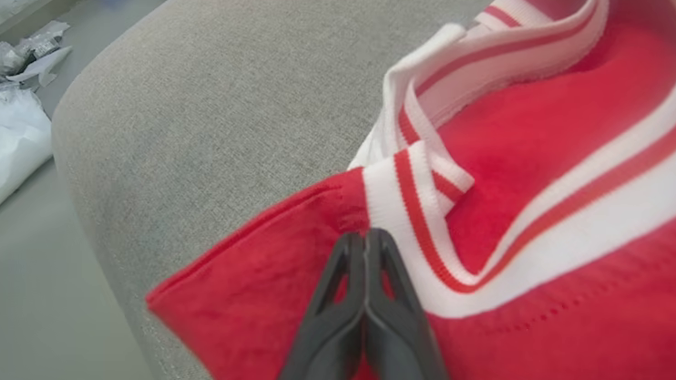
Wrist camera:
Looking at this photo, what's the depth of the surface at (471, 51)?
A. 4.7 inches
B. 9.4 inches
A. 4.7 inches
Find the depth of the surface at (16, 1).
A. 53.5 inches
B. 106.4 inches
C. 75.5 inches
C. 75.5 inches
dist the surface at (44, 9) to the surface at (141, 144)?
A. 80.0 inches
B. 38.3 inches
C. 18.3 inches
A. 80.0 inches
